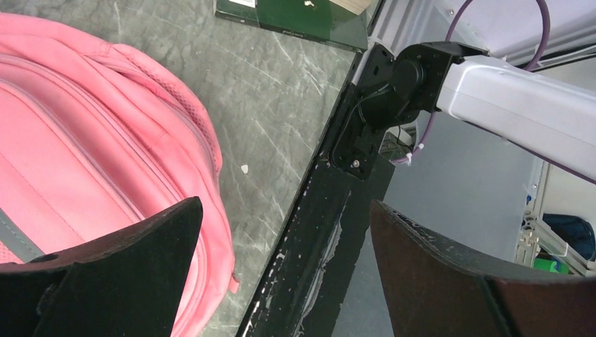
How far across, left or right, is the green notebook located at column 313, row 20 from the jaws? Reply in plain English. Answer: The TCP must translate sideways to align with the green notebook located at column 313, row 20, by 1.0 in to the right.
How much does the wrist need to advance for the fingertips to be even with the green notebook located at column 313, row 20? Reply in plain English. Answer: Ignoring sideways offset, the green notebook located at column 313, row 20 is ahead of the fingertips along the tool axis by 12.5 in.
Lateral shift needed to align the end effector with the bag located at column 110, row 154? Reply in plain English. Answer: The horizontal offset in the image from the tool tip to the bag located at column 110, row 154 is 5.5 in to the left.
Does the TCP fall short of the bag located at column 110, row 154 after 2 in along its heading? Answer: yes
